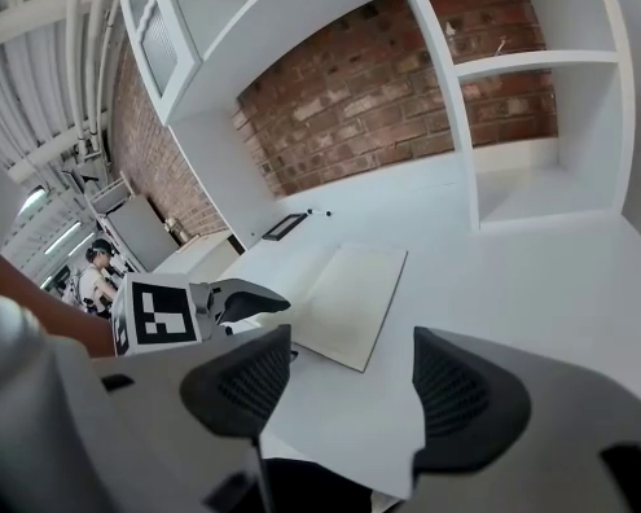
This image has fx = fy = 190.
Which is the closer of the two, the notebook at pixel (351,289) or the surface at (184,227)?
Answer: the notebook at pixel (351,289)
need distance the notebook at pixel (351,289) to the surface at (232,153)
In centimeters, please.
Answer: ~68.1 centimeters
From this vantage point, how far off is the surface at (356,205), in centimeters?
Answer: ~59.8 centimeters
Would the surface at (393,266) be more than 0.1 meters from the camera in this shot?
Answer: yes
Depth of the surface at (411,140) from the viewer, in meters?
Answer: ~0.479 meters
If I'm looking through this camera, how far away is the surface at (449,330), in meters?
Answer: ~0.195 meters
